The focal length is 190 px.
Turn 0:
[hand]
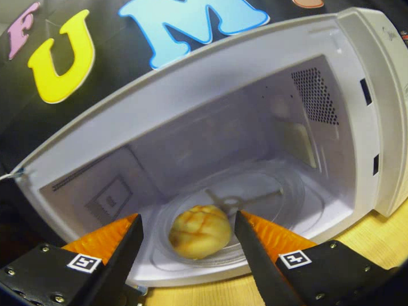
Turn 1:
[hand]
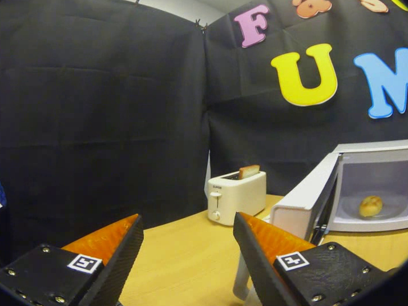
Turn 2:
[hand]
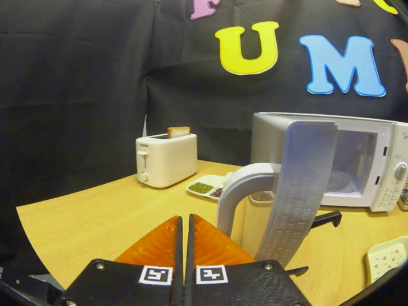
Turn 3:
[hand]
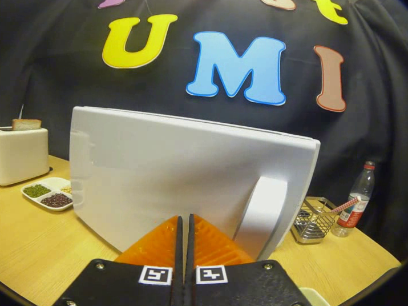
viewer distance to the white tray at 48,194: 13 inches
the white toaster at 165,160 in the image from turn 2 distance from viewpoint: 21 inches
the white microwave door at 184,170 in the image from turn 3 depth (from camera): 6 inches
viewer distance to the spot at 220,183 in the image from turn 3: 6 inches
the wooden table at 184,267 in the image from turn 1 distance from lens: 13 inches
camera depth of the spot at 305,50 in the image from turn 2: 22 inches
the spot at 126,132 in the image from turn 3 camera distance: 7 inches
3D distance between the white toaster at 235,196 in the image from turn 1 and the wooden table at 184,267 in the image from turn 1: 10 inches
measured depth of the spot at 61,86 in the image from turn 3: 23 inches
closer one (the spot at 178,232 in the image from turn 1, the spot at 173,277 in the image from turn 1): the spot at 173,277 in the image from turn 1
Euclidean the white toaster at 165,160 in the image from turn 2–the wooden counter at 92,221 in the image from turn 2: 11 inches
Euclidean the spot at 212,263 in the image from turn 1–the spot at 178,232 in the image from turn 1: 8 inches
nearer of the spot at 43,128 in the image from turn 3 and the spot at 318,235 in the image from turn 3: the spot at 318,235 in the image from turn 3
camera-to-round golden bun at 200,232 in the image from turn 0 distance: 6 inches
